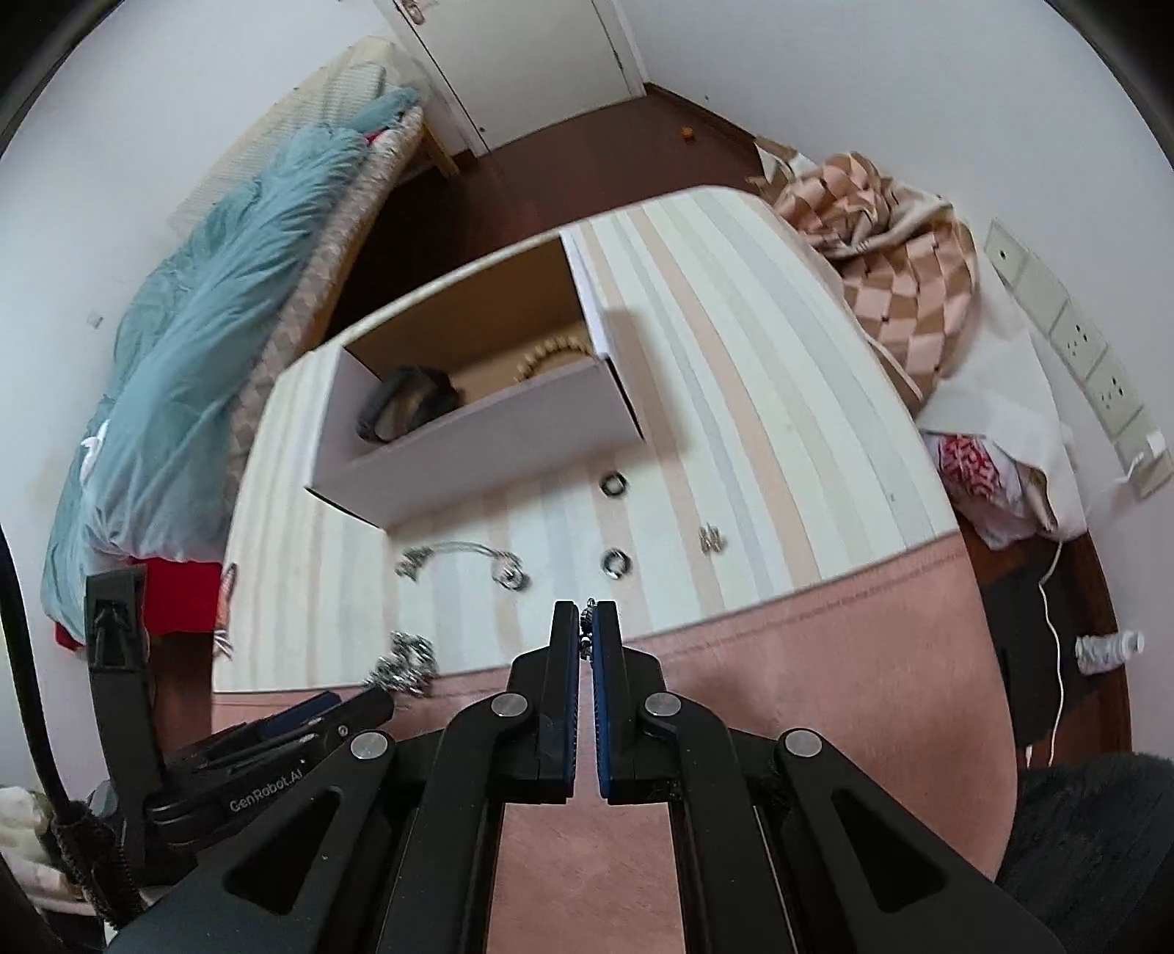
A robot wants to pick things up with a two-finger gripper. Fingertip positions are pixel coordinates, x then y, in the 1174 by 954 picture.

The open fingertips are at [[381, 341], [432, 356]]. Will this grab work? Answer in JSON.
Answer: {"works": true}

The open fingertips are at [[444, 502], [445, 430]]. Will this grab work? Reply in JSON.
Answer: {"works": true}

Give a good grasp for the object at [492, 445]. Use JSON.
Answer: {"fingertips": [[568, 338], [635, 308]]}

